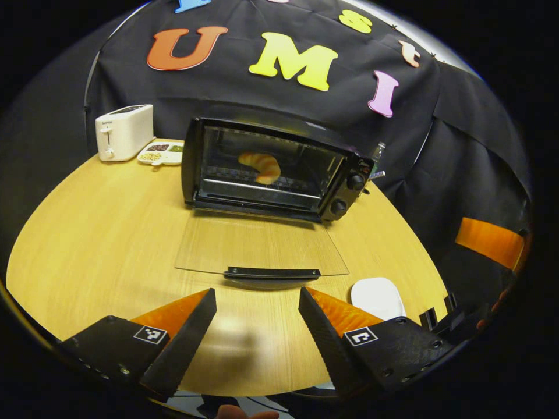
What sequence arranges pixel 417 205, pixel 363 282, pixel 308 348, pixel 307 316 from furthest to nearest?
pixel 417 205, pixel 363 282, pixel 308 348, pixel 307 316

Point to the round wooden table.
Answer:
(96, 244)

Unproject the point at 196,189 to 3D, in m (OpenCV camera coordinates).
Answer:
(-0.143, -0.040, 0.297)

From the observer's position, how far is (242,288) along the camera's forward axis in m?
0.229

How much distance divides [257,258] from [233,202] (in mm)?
122

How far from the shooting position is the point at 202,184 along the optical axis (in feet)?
1.004

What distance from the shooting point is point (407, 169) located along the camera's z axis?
34.03 inches

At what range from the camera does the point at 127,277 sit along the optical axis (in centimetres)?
17.5

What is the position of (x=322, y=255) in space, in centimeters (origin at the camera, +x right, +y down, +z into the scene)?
(8.0, 9.4, 32.1)

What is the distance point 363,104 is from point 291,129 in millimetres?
637

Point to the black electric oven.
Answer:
(270,169)

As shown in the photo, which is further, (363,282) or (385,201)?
(385,201)

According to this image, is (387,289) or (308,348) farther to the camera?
(387,289)

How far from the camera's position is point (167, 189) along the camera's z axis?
0.340 m

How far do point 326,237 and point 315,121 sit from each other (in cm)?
57.5

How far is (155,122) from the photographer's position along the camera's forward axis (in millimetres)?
532

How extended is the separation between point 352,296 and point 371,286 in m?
0.054

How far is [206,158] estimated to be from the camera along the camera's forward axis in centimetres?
28.1

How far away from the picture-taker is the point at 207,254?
256 mm
